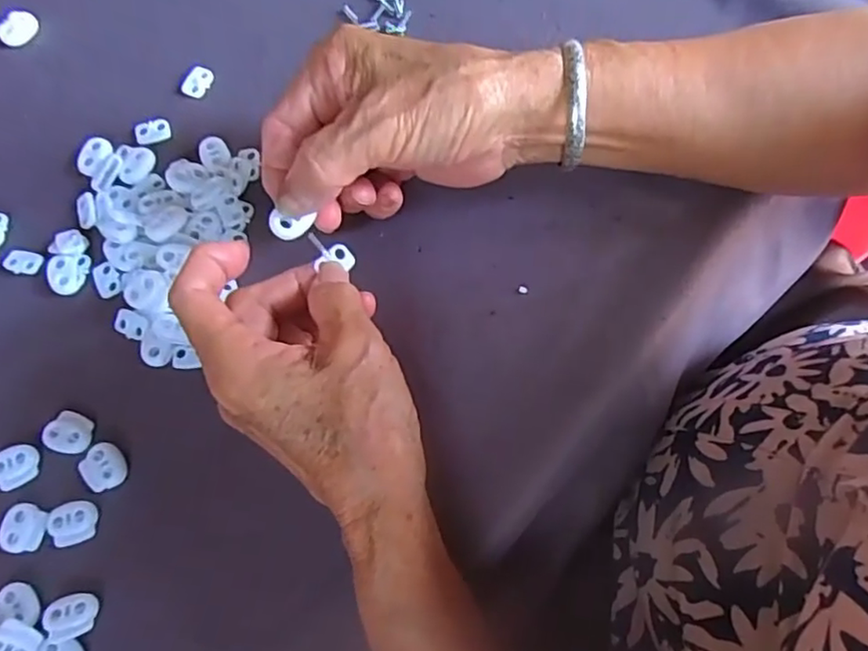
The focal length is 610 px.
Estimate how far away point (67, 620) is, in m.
0.272
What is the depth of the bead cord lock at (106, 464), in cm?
29.1
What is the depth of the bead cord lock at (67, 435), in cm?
29.6
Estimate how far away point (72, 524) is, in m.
0.281
